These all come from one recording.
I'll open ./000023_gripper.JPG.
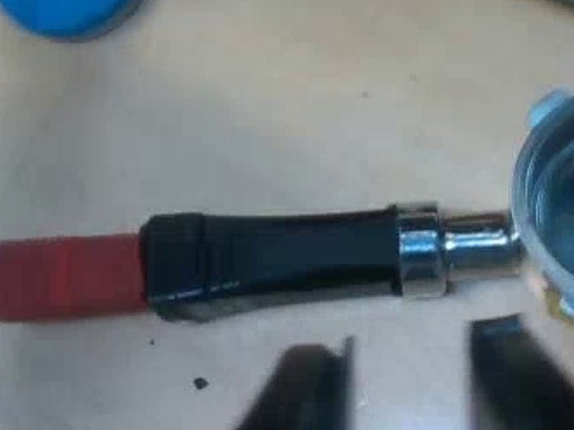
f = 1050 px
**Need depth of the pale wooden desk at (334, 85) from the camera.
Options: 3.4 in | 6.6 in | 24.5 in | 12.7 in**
12.7 in

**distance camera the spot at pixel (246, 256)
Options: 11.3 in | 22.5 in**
11.3 in

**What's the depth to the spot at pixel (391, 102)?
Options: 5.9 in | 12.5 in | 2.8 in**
12.5 in

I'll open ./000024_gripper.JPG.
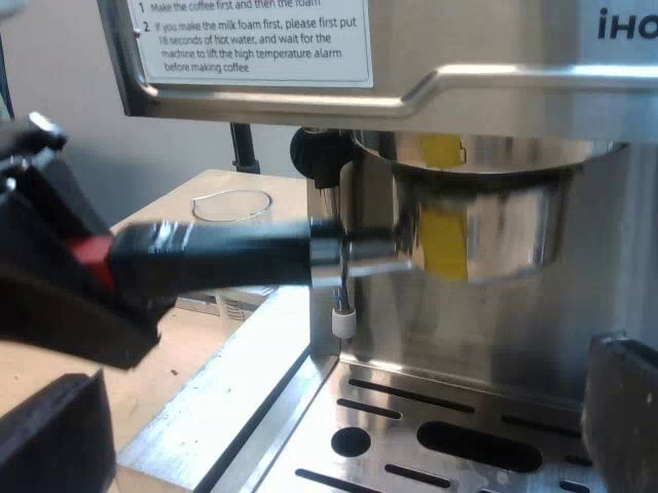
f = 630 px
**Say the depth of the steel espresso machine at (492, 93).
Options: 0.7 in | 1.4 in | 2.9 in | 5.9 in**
5.9 in

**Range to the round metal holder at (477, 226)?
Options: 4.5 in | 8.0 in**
8.0 in

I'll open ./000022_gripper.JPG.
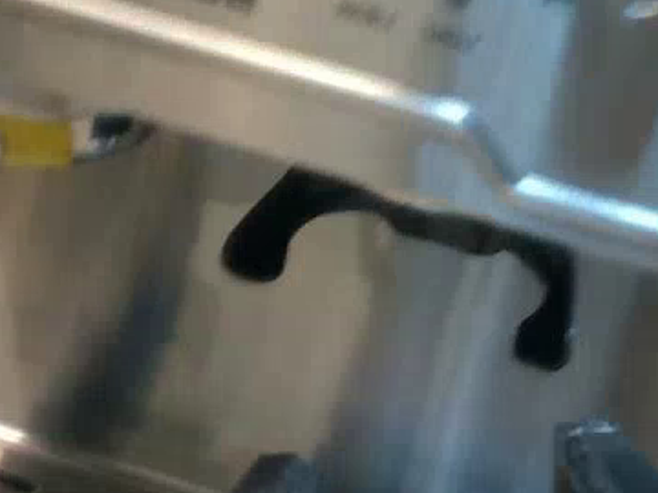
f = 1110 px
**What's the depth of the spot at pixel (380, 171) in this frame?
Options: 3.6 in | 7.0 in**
7.0 in

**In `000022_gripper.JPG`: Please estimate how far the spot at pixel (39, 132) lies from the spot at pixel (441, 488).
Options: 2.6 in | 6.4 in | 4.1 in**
6.4 in

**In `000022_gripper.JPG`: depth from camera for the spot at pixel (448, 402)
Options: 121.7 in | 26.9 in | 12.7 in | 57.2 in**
12.7 in

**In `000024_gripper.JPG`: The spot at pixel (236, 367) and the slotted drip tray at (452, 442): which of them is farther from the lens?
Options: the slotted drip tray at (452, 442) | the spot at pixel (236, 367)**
the spot at pixel (236, 367)

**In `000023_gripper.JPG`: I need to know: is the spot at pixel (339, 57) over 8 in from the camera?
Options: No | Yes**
Yes

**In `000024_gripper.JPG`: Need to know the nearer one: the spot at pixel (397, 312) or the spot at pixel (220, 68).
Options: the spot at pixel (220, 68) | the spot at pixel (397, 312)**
the spot at pixel (220, 68)

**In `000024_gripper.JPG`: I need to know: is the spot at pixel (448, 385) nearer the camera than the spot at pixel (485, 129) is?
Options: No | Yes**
No

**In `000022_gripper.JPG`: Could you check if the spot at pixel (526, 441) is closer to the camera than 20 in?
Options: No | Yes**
Yes

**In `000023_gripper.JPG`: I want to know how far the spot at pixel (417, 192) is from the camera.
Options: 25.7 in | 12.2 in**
12.2 in

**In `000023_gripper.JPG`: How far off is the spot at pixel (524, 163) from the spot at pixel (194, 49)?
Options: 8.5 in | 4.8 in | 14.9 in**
4.8 in

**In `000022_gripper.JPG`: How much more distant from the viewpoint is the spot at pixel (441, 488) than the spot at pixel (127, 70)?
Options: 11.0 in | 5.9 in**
5.9 in

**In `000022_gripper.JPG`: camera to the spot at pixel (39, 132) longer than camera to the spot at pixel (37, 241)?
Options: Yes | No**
No

